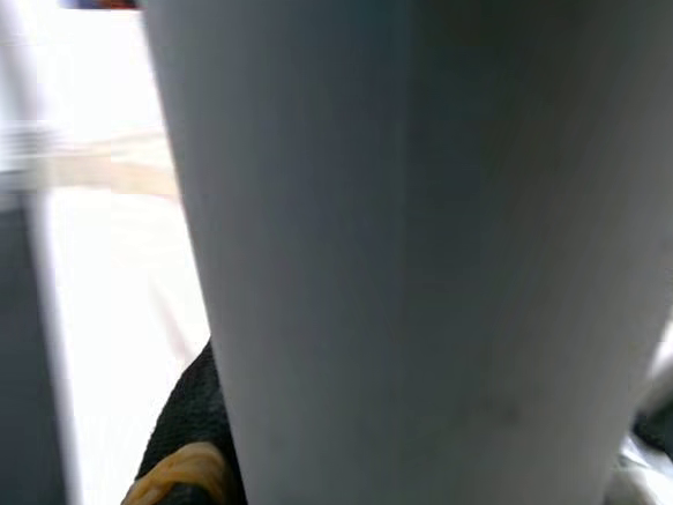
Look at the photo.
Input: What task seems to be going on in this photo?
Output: Unclear, as the view is mostly blocked
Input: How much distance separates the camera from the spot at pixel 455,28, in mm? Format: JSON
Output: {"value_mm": 38}
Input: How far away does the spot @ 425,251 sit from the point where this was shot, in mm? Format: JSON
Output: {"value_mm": 45}
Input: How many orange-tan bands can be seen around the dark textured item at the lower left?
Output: There is one orange-tan band.
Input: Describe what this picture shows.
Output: A smooth grey surface fills most of the blurry close-up view, with a bright white area to its left and part of a dark, textured item at the lower left.
